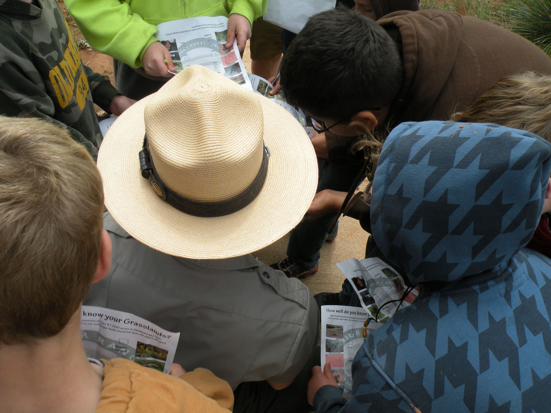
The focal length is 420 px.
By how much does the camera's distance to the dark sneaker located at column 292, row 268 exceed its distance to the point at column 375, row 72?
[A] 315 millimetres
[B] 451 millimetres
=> [B] 451 millimetres
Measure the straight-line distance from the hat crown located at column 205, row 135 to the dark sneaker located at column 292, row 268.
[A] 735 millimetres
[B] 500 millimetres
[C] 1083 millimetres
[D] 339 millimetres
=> [A] 735 millimetres
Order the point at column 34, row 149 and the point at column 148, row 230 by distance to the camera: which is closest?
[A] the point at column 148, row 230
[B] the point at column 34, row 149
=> [B] the point at column 34, row 149
